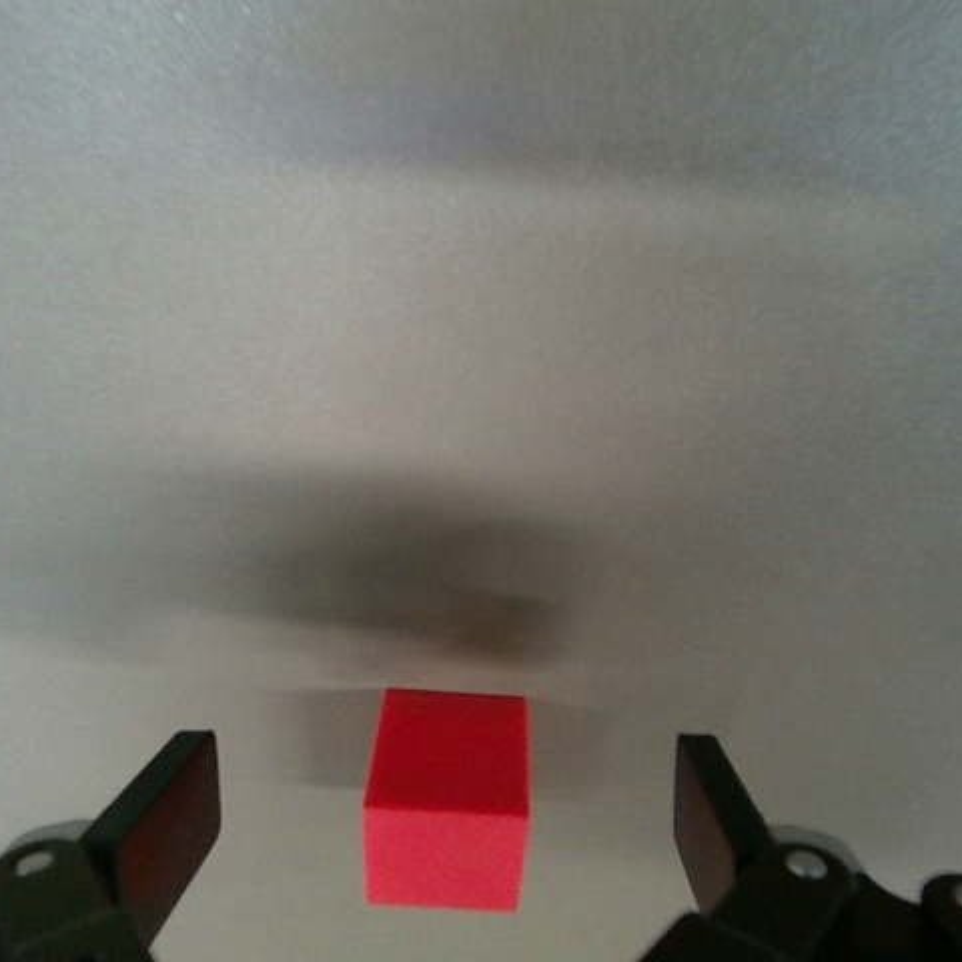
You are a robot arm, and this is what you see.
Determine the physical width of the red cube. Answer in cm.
3.5 cm.
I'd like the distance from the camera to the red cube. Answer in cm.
16.6 cm.
